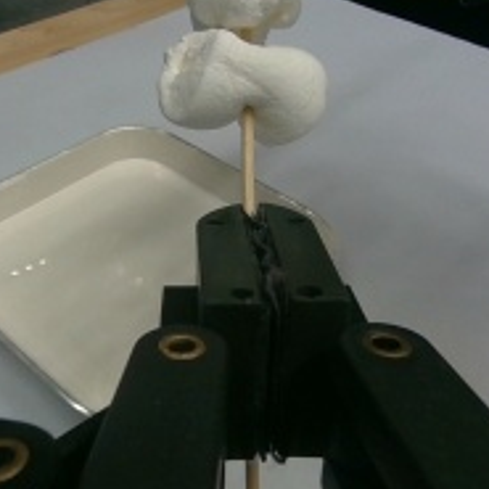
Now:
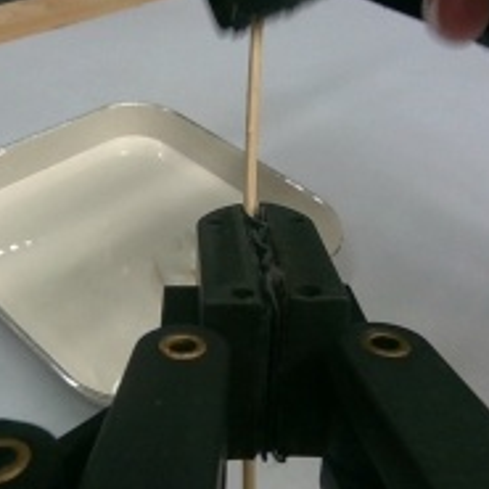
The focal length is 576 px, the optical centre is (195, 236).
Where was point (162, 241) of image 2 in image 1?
[164, 260]
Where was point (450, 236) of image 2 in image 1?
[445, 240]
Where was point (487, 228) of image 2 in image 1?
[482, 230]
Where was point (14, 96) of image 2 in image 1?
[16, 126]
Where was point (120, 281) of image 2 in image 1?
[122, 304]
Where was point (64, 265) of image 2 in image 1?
[69, 291]
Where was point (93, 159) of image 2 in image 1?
[94, 185]
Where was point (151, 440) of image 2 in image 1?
on the gripper
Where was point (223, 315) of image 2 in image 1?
on the gripper
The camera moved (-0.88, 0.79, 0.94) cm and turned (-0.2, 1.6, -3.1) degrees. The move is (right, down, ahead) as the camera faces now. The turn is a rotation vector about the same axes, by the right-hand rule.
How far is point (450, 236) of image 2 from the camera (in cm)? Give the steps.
In image 1: (445, 240)
Lens distortion: small
Without the rotation = (445, 240) rotated by (0.2, -1.6, 3.1) degrees = (426, 251)
Parallax in x = 426 - 450 = -24 px
Pixels from centre = 426 - 195 = 231 px
Depth = (focal length * move right - pixels from centre * move ahead) / parallax = (576 * (-0.88) - 231 * 0.94) / (-24) = (-506.88 - 217.14) / (-24) = -724.02 / (-24) = 30.2 cm
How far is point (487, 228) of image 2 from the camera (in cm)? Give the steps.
In image 1: (482, 230)
Lens distortion: small
Without the rotation = (482, 230) rotated by (0.2, -1.6, 3.1) degrees = (462, 243)
Parallax in x = 462 - 487 = -25 px
Pixels from centre = 462 - 195 = 267 px
Depth = (focal length * move right - pixels from centre * move ahead) / parallax = (576 * (-0.88) - 267 * 0.94) / (-25) = (-506.88 - 250.98) / (-25) = -757.86 / (-25) = 30.3 cm
